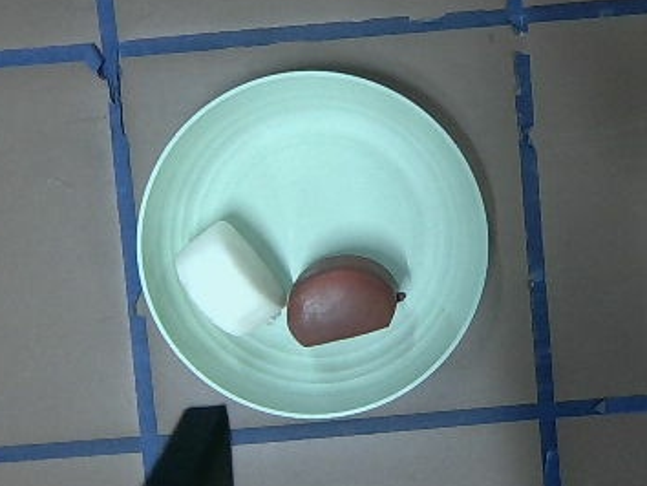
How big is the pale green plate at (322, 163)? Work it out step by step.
Actual span ≈ 20.0 cm
Edge pixels: (139, 244), (487, 244)
Span in pixels = 487 - 139 = 348 px
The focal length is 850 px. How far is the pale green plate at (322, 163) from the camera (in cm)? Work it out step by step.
Depth = focal length × actual span / span in pixels = 850 × 20.0 / 348 = 48.9 cm
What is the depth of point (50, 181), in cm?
51.0
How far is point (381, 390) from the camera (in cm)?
49.5
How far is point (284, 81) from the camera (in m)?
0.486
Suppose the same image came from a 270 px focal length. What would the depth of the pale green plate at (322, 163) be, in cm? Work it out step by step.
Depth = focal length × actual span / span in pixels = 270 × 20.0 / 348 = 15.5 cm
